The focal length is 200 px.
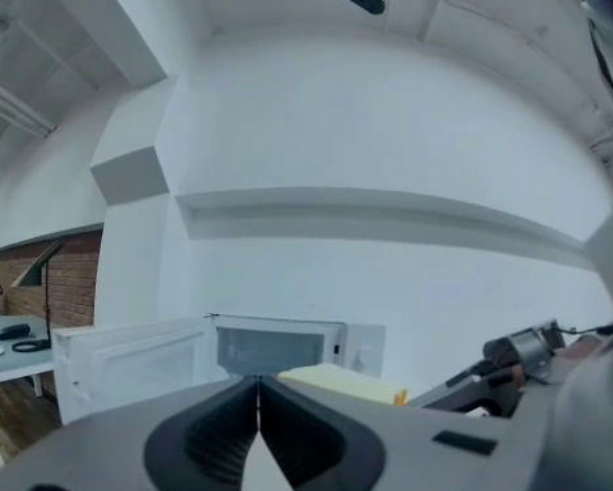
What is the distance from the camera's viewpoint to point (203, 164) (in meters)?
0.777

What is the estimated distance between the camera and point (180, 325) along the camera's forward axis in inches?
12.51

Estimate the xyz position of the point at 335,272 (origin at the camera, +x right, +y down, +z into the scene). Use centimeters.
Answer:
(12.6, 11.4, 84.4)

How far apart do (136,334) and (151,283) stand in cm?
51.3

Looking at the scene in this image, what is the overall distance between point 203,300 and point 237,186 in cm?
51.7

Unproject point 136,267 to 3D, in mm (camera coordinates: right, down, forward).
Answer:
(-674, 67, 609)

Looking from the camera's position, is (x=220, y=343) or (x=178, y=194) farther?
(x=178, y=194)

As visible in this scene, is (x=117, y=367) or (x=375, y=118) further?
(x=375, y=118)

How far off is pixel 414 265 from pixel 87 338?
1054 mm

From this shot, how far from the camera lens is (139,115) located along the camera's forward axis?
645mm

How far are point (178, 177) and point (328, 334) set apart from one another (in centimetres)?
85.4

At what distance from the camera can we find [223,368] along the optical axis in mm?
436

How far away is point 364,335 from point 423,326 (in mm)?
562

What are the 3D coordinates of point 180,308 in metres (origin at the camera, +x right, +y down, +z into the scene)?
(-0.539, 0.262, 0.705)

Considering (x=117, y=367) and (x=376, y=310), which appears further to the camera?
(x=376, y=310)

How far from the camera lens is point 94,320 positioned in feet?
1.727

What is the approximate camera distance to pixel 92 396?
103 mm

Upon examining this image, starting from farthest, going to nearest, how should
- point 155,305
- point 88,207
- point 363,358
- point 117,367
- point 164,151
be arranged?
point 88,207, point 164,151, point 155,305, point 363,358, point 117,367

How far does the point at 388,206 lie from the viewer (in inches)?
35.98

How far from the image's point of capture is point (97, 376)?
0.394 feet

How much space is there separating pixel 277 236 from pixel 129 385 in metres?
0.759

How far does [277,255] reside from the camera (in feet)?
2.789

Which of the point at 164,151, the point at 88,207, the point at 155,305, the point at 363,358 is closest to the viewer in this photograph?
the point at 363,358
